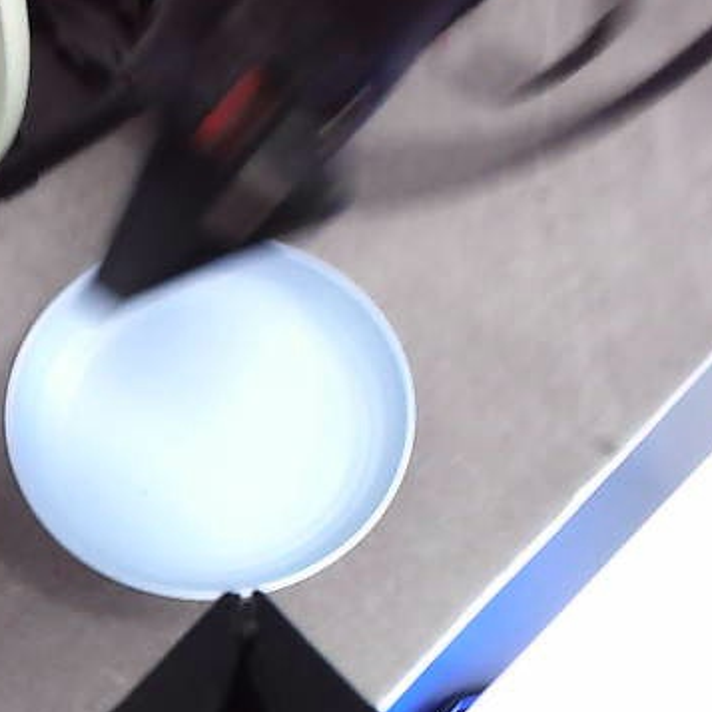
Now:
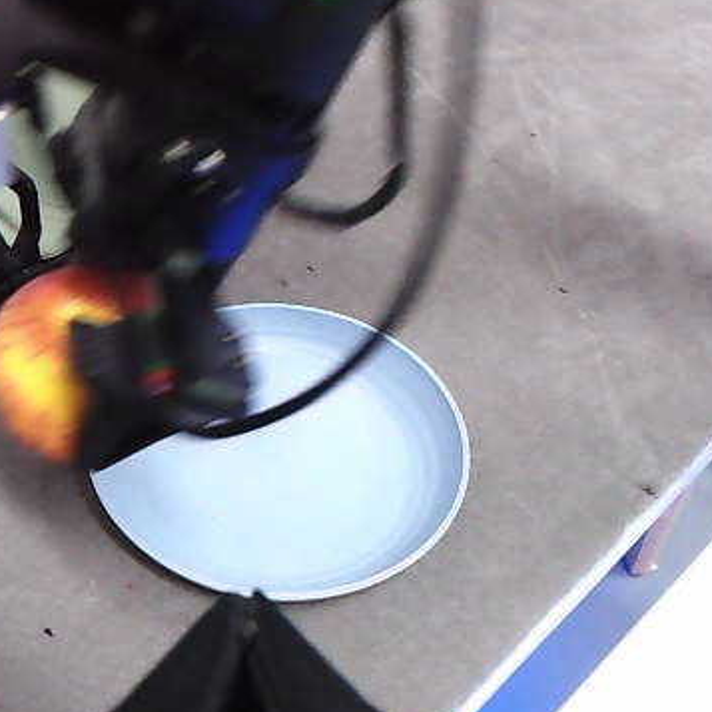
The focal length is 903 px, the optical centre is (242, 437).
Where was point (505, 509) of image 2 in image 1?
[452, 474]
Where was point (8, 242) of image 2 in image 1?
out of view
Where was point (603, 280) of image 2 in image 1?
[589, 181]
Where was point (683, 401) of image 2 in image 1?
[659, 337]
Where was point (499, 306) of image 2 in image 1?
[469, 219]
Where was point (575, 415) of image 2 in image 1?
[538, 358]
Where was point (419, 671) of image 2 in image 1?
[347, 659]
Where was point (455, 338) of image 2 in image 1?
[416, 262]
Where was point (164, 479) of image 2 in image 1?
[92, 451]
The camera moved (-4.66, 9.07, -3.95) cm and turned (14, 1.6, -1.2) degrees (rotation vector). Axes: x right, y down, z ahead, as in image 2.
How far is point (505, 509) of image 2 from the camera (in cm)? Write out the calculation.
In image 1: (452, 474)
Lens distortion: small
Corrected for the turn = (452, 474) rotated by (-14, -1.6, 1.2) degrees = (430, 705)
Shift in y = 705 - 509 = 196 px
Pixels from centre = 705 - 437 = 268 px
Depth = (focal length * move down - pixels from centre * move ahead) / shift = (903 * 9.07 - 268 * (-3.95)) / 196 = (8190.21 - (-1058.6)) / 196 = 9248.81 / 196 = 47.2 cm
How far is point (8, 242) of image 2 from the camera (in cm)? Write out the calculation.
In image 1: out of view, so can't triangulate
Depth: about 56.5 cm
